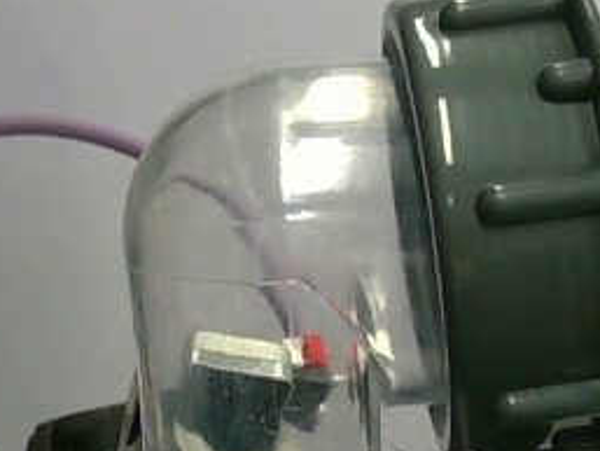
The dark collar nut seen at (x=526, y=209) has a depth from the camera of 9.7 centimetres.
The point at (x=491, y=122) has a depth from the camera of 10.1 centimetres.
The point at (x=542, y=94) has a depth from the camera of 10.2 centimetres.
The point at (x=419, y=204) has a depth from the camera of 10.5 centimetres.
